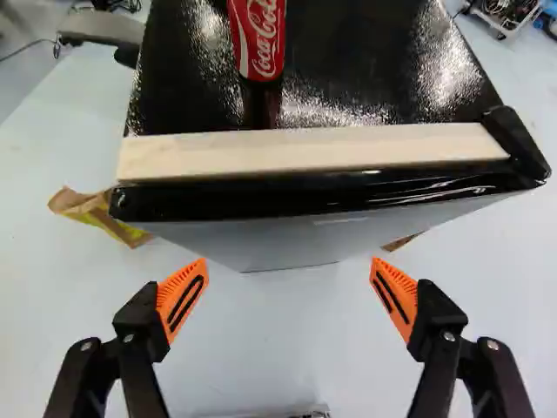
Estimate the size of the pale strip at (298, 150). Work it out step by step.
Real size ≈ 43.3 cm
Endpoints: (117, 162), (494, 138)
Apparent size = √((494 − 117)² + (162 − 138)²) = 378 px
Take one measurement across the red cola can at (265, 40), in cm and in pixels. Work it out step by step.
Real size ≈ 5.9 cm
Endpoints: (232, 40), (285, 40)
Apparent size = 285 − 232 = 53 px
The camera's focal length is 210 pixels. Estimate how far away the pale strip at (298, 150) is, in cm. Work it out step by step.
Distance from the camera = focal length × real size ÷ apparent size = 210 × 43.3 ÷ 378 = 24.1 cm
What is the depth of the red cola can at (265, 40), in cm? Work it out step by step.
Distance from the camera = focal length × real size ÷ apparent size = 210 × 5.9 ÷ 53 = 23.4 cm
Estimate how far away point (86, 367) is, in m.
0.091
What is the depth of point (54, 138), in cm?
109.7
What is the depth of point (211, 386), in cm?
80.4
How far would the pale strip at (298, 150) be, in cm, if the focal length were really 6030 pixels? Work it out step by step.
Distance from the camera = focal length × real size ÷ apparent size = 6030 × 43.3 ÷ 378 = 690.7 cm
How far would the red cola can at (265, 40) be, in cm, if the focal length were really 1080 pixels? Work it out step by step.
Distance from the camera = focal length × real size ÷ apparent size = 1080 × 5.9 ÷ 53 = 120.2 cm
